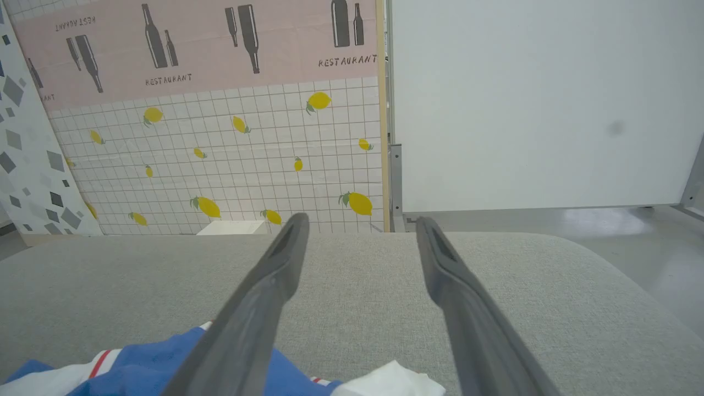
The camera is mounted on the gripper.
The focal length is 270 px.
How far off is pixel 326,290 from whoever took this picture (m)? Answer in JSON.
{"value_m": 0.321}

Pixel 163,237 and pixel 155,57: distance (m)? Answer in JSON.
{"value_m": 0.682}

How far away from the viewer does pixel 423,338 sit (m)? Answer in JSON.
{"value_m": 0.249}

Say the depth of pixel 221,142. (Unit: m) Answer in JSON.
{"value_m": 0.929}

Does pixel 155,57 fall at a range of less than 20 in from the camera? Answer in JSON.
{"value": false}

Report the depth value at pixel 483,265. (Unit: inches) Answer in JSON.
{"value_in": 13.6}

